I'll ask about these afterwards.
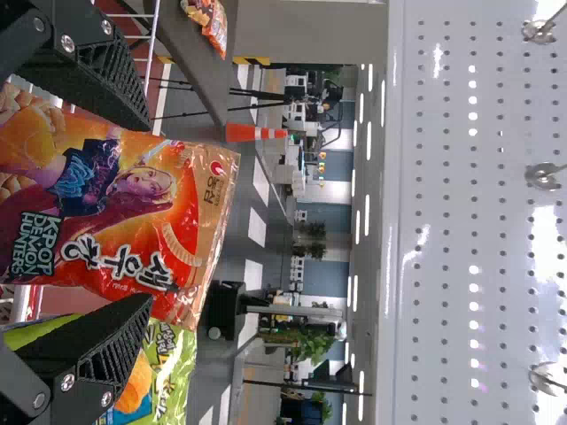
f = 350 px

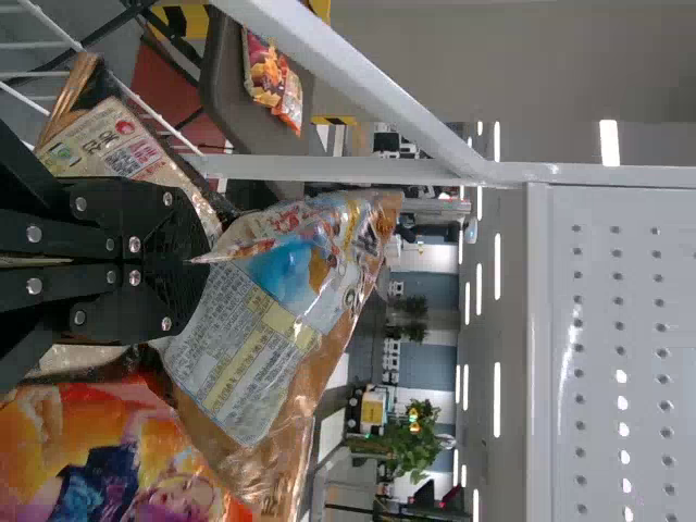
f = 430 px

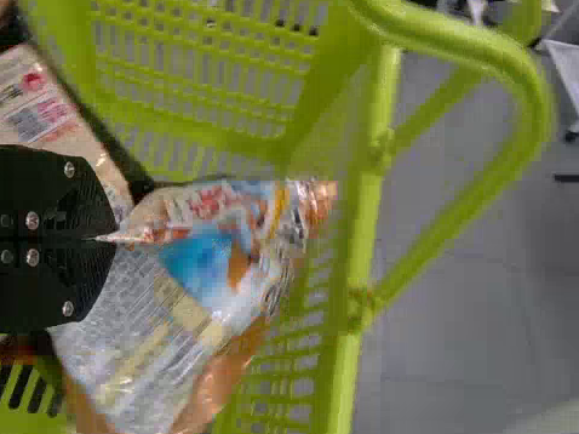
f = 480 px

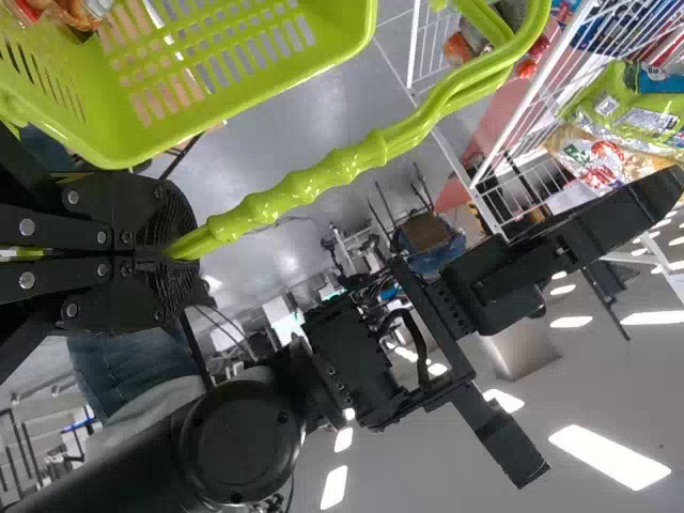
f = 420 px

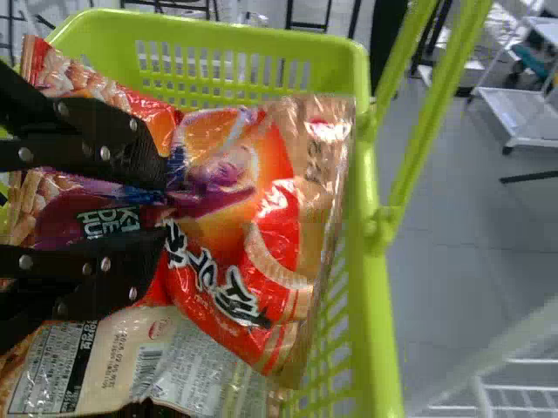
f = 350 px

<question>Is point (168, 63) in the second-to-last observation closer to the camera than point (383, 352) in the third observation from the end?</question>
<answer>yes</answer>
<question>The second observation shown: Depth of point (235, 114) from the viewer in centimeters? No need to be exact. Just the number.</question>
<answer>103</answer>
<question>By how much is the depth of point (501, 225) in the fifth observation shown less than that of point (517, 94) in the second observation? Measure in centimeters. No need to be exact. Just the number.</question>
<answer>62</answer>
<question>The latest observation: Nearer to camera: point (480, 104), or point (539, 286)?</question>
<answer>point (539, 286)</answer>
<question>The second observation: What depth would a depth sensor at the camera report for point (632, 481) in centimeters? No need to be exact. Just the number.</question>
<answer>26</answer>
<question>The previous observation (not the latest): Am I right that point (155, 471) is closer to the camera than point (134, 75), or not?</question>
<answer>yes</answer>
